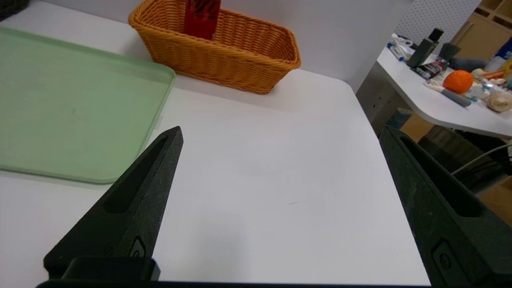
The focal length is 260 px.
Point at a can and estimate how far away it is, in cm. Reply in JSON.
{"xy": [201, 18], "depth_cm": 43.1}
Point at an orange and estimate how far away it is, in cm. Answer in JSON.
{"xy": [457, 81], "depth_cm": 79.7}
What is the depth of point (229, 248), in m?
0.273
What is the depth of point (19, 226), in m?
0.234
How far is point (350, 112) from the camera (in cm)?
56.1
